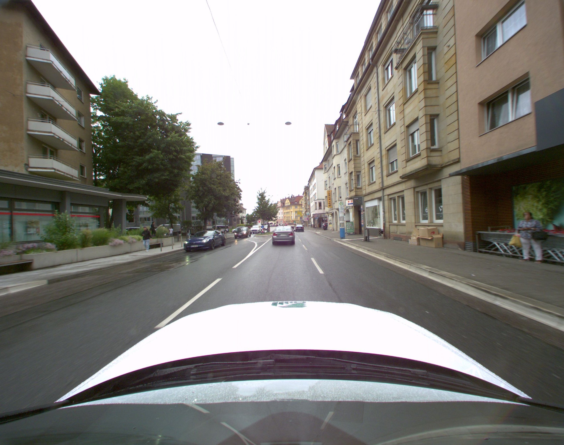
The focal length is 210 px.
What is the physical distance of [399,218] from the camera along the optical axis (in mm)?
14748

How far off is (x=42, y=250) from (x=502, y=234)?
1975 cm

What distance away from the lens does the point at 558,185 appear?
6.73 meters

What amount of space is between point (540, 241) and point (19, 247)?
20.3m

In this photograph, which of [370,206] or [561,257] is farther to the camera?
[370,206]

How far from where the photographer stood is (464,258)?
755cm

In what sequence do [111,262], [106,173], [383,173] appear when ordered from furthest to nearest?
1. [106,173]
2. [383,173]
3. [111,262]

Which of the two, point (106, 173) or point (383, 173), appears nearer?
point (383, 173)

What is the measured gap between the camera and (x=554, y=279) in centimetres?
478

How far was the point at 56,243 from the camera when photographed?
1096 centimetres

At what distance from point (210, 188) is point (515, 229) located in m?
28.7

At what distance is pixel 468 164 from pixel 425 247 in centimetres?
414

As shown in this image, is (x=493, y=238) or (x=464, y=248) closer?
(x=493, y=238)

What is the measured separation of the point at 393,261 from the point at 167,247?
17.5 m

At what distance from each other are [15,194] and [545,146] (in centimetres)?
2324

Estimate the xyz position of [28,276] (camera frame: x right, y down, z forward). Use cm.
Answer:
(-956, 204, 784)

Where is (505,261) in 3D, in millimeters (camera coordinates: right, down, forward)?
(7127, 1273, 6841)

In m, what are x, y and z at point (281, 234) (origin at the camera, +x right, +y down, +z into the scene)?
(-0.30, 0.94, 15.11)

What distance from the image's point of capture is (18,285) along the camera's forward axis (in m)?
6.48

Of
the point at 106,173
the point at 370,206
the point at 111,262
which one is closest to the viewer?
the point at 111,262

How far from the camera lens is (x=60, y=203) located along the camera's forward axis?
14.6m

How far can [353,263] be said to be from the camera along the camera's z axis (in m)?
8.13

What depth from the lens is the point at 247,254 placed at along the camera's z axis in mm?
11120
